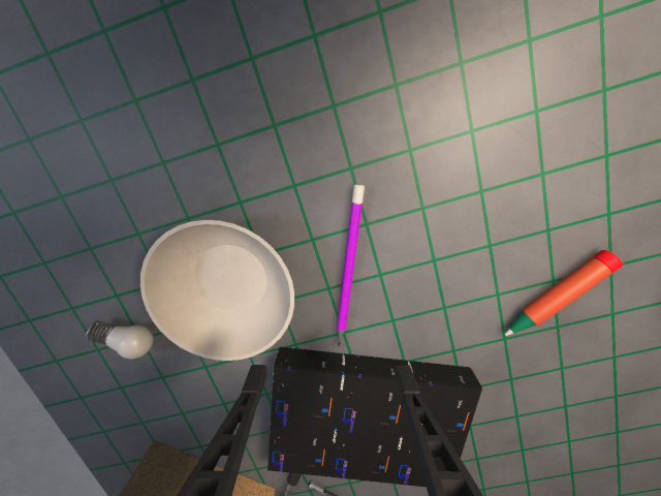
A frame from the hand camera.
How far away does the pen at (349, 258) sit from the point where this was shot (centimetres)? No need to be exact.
24 cm

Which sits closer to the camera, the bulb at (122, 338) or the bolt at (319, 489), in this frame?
the bulb

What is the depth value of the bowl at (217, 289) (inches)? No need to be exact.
10 in

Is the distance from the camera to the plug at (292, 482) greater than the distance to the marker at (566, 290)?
yes

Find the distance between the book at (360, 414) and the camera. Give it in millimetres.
268 mm

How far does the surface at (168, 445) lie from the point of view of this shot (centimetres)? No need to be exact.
32 cm

